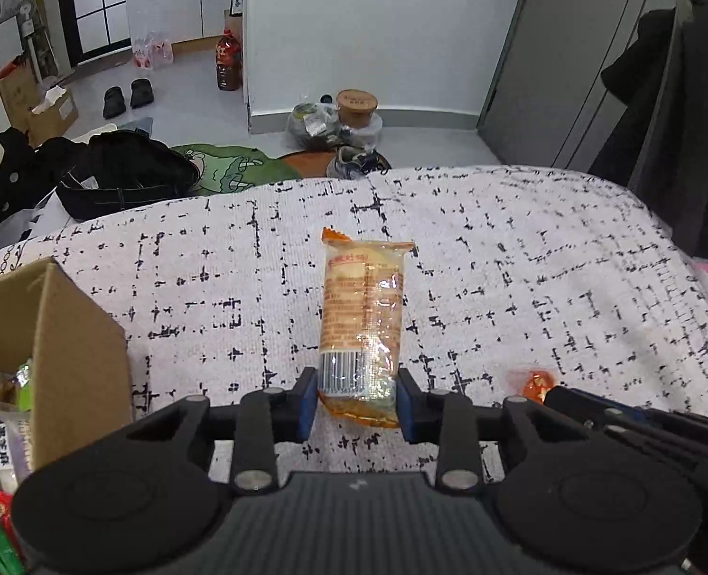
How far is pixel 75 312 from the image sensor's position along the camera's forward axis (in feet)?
0.42

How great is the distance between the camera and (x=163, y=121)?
3.835 feet

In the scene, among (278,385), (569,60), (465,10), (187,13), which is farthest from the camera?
(187,13)

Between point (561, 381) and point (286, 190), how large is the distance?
0.869 ft

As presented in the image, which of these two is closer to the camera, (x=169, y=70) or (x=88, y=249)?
(x=88, y=249)

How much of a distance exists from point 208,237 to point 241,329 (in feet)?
0.27

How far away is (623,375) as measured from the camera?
210 mm

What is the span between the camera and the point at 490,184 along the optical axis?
31.1 centimetres

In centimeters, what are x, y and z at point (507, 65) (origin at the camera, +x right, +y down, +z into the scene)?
(57.6, -83.6, 104.3)

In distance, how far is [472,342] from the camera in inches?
8.90

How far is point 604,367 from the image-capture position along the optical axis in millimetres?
214

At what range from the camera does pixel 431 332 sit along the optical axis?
0.23m

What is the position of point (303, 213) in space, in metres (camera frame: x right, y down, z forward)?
(-0.039, -0.058, 0.272)

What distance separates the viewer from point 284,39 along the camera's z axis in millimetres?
914

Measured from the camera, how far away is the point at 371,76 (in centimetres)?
108.3

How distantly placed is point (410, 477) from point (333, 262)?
0.12 meters

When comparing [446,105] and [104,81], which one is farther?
[104,81]

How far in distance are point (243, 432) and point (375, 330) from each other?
0.08 m

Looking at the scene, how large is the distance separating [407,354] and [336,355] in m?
0.09

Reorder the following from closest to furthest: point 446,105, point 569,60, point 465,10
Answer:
point 569,60 < point 465,10 < point 446,105

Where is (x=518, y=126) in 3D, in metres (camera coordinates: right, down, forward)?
(0.596, -0.588, 1.089)

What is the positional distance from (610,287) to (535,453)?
0.809 ft

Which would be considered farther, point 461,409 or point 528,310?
point 528,310
